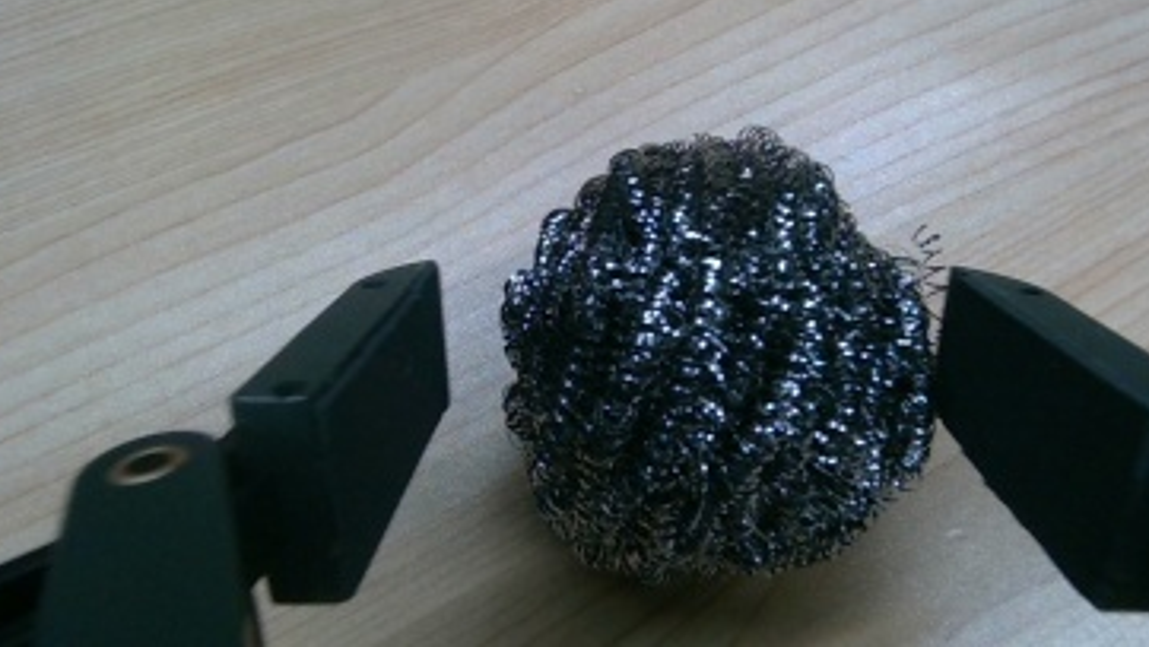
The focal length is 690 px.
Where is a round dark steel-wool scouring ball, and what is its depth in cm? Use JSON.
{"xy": [722, 413], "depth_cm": 8.4}
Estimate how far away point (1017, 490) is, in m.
0.077
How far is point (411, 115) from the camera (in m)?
0.150
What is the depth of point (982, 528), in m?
0.114
